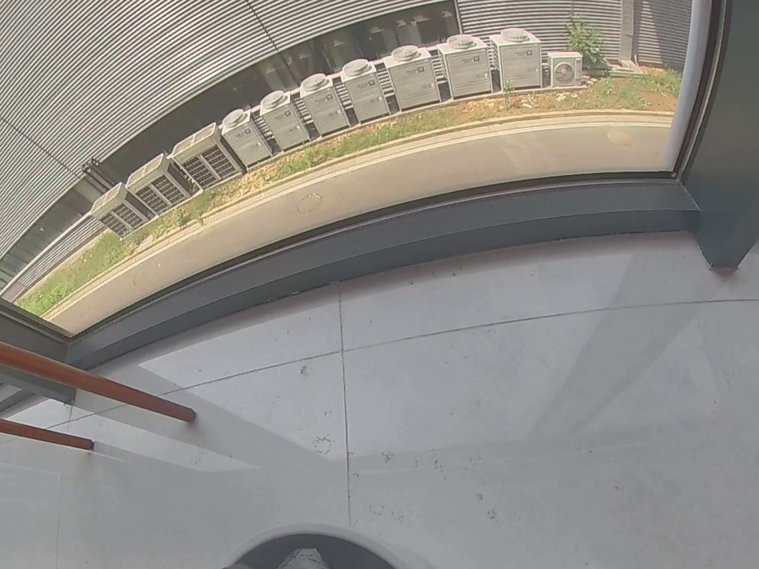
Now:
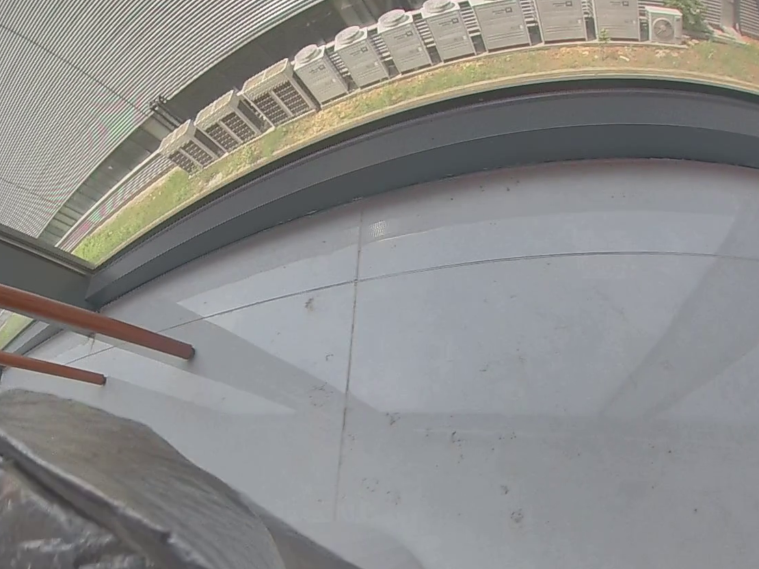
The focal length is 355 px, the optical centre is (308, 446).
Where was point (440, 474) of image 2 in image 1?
[430, 493]
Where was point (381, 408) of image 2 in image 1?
[377, 449]
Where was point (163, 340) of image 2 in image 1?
[163, 403]
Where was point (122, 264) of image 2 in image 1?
[103, 334]
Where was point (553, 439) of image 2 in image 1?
[508, 455]
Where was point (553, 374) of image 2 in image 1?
[501, 410]
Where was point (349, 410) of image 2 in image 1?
[351, 454]
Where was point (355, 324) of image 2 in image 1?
[347, 386]
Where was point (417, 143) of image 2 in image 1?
[385, 240]
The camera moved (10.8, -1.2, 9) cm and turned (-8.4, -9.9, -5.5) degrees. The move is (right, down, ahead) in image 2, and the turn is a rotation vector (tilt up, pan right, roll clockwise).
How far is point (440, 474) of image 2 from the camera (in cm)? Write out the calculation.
In image 1: (430, 493)
Lens distortion: small
Without the rotation = (430, 493) rotated by (8.4, 9.9, 5.5) degrees = (499, 458)
Disparity in x = 499 - 440 = 59 px
Pixels from centre = 499 - 308 = 191 px
Depth = (focal length × move right - pixels from centre × move ahead) / disparity = (355 × 10.8 - 191 × 9) / 59 = (3834 - 1719) / 59 = 2115 / 59 = 35.8 cm
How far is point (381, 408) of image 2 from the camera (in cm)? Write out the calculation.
In image 1: (377, 449)
Lens distortion: small
Without the rotation = (377, 449) rotated by (8.4, 9.9, 5.5) degrees = (446, 406)
Disparity in x = 446 - 381 = 65 px
Pixels from centre = 446 - 308 = 138 px
Depth = (focal length × move right - pixels from centre × move ahead) / disparity = (355 × 10.8 - 138 × 9) / 65 = (3834 - 1242) / 65 = 2592 / 65 = 39.9 cm
